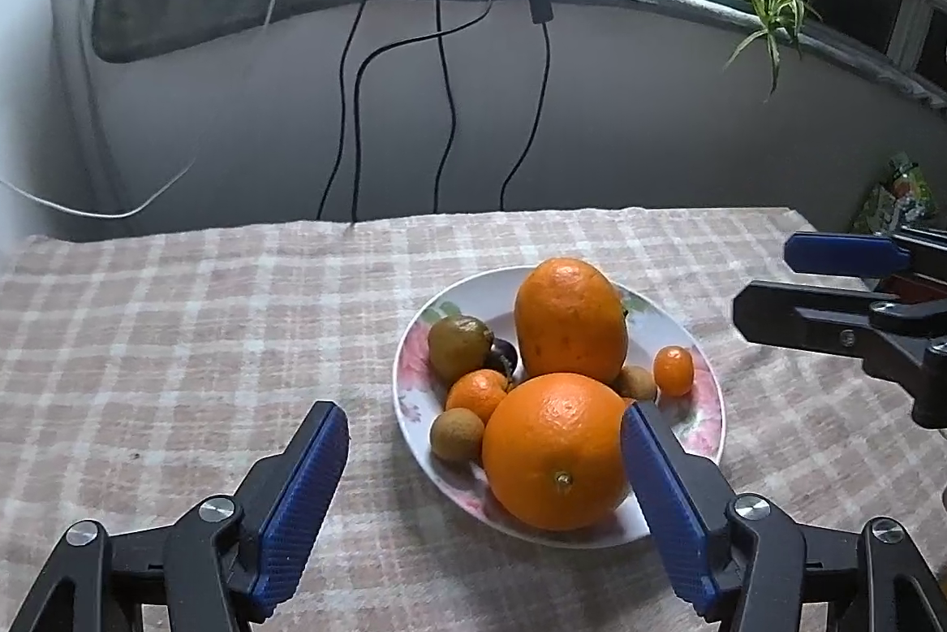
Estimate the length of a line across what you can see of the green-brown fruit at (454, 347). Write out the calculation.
True size ~ 3.4 cm
Endpoints: (429, 361), (489, 329)
Apparent size = sqrt((489 - 429)**2 + (361 - 329)**2) = 68 px
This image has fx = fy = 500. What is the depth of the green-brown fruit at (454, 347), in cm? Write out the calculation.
Depth = focal length * true size / apparent size = 500 * 3.4 / 68 = 25.0 cm
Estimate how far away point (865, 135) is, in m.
0.618
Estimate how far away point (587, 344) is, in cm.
22.8
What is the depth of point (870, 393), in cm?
29.5
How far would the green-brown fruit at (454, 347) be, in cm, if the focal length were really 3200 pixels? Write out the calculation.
Depth = focal length * true size / apparent size = 3200 * 3.4 / 68 = 160.0 cm
